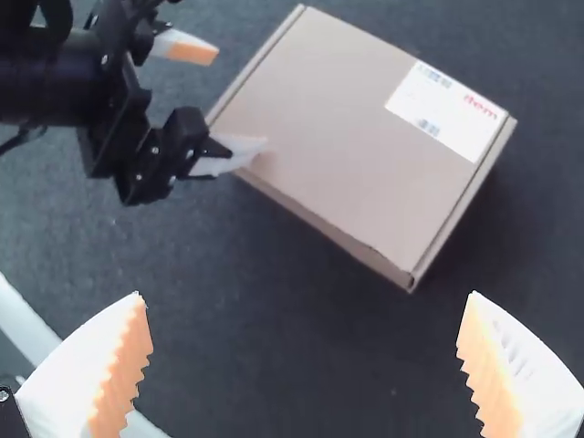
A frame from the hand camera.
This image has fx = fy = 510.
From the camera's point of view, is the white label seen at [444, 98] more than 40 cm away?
no

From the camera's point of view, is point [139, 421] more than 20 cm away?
yes

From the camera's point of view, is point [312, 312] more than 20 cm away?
yes

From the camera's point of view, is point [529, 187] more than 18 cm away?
yes

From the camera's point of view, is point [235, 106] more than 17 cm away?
yes

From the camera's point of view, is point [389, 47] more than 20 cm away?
yes

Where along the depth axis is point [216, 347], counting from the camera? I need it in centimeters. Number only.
38

